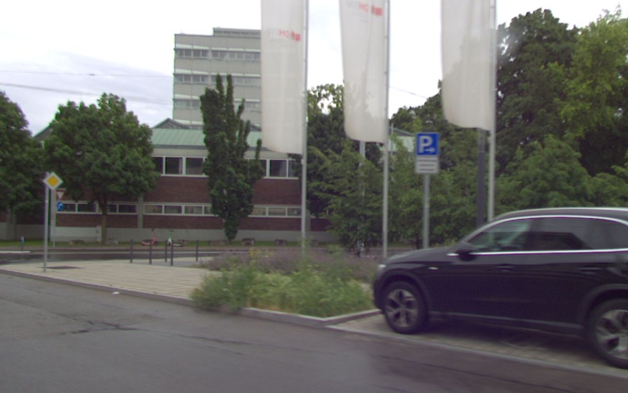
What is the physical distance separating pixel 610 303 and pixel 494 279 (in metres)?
1.35

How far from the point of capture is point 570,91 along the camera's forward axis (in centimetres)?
4804

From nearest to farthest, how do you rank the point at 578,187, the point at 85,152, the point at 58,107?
the point at 578,187, the point at 85,152, the point at 58,107

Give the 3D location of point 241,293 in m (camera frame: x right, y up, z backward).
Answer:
(-1.28, -1.69, -10.33)

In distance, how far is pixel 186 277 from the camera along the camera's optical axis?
1519 centimetres

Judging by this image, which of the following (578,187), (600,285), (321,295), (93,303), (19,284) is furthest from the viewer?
(578,187)

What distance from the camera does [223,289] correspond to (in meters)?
10.5

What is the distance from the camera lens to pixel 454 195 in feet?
80.9

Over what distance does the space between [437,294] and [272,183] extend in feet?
142

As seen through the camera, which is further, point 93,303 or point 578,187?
point 578,187

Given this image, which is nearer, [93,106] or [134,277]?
[134,277]

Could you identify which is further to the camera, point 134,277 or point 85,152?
point 85,152

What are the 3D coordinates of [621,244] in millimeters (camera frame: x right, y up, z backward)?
(3232, -488, -5775)

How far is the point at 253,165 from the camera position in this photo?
45866 mm

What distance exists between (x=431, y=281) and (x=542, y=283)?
1.49m

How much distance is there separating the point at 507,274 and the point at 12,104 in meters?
54.6

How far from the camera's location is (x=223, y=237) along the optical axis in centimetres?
5003

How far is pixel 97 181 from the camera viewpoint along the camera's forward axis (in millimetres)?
42135

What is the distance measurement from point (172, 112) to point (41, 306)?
73479mm

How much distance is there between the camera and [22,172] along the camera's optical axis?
50170 millimetres

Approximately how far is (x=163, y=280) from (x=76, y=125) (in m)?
31.8

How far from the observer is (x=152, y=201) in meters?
50.1

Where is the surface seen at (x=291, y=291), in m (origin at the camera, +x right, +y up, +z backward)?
(-0.37, -1.56, -9.65)
